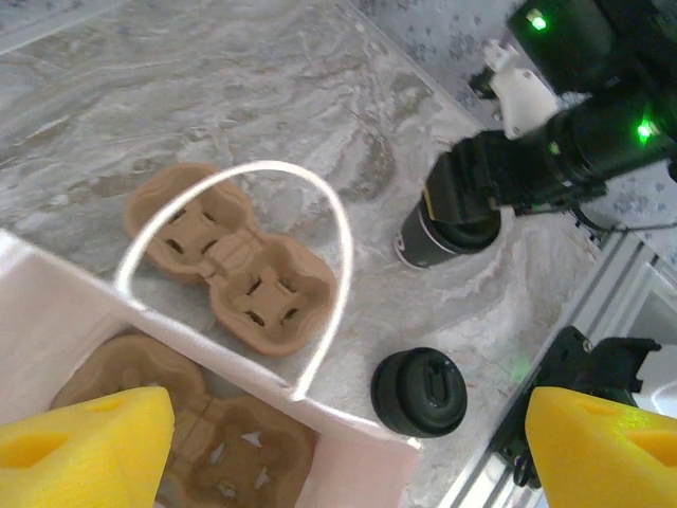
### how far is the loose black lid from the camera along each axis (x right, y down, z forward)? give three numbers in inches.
(2.9, 5.3, 16.0)

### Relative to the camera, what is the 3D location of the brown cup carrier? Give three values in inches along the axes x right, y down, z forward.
(-4.6, 6.7, 14.5)

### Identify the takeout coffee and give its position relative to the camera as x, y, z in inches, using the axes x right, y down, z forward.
(3.4, -0.5, 16.8)

